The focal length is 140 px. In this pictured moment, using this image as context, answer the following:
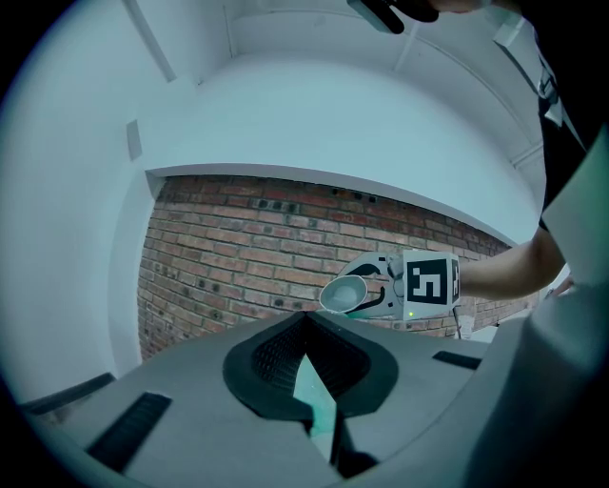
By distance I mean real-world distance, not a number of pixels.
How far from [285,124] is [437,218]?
950 millimetres

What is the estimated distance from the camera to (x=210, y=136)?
532 mm

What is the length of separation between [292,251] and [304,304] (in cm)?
22.9

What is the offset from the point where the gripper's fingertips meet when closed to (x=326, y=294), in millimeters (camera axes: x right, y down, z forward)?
(32, 42, 145)

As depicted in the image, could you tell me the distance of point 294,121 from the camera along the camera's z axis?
1.758 ft

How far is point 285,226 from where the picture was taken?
626 millimetres

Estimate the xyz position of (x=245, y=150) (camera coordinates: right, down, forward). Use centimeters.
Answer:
(-25.0, -39.4, 52.0)

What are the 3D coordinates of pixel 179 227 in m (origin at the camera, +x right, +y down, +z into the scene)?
(-0.669, -0.086, 0.620)

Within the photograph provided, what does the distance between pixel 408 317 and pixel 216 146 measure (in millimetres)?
850

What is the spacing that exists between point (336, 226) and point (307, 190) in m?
0.220

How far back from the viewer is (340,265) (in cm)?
59.9

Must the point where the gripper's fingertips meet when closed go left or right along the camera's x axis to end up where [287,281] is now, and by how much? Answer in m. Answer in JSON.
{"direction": "left", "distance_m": 0.080}

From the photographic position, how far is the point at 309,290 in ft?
1.897

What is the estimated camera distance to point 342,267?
0.597 meters

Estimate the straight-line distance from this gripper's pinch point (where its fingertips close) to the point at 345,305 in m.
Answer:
0.158

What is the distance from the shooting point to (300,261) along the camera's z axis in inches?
23.60

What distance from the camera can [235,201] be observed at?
645 mm

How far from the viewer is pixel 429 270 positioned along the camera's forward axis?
141mm

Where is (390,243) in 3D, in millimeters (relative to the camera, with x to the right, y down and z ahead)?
(404, 0, 623)

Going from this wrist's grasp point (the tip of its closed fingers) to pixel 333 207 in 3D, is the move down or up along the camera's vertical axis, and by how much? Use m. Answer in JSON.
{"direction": "up", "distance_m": 0.221}

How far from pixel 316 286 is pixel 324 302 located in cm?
34.0

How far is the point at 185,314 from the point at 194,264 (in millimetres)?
258
